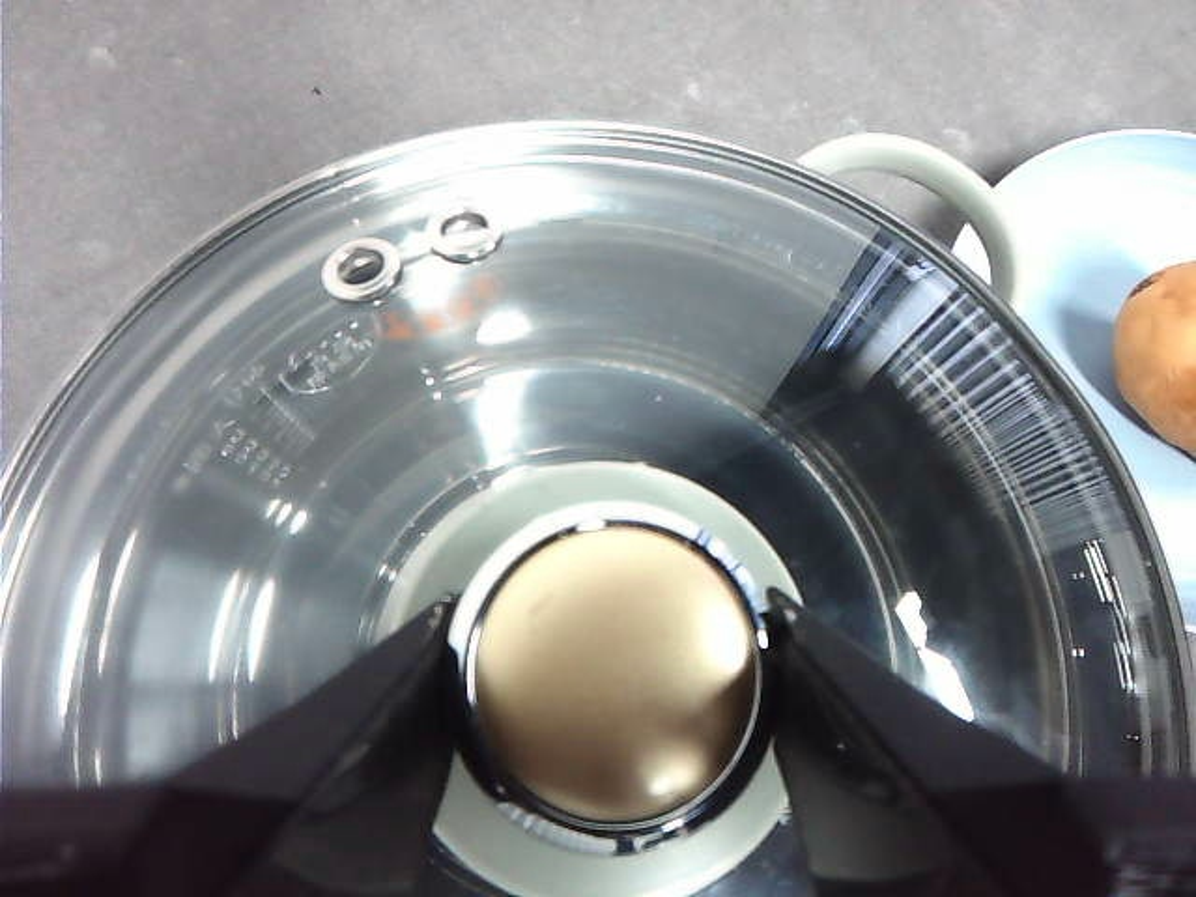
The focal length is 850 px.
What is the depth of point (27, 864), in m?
0.058
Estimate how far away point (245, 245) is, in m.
0.188
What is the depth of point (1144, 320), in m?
0.308
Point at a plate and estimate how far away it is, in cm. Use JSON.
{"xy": [1094, 225], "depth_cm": 35.9}
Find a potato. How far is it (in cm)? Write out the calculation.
Pixel: (1163, 355)
Edge pixels: (1153, 273), (1153, 430)
Apparent span = 430 - 273 = 157 px
True span ≈ 5.8 cm
Depth = focal length * true span / apparent span = 850 * 5.8 / 157 = 31.4 cm
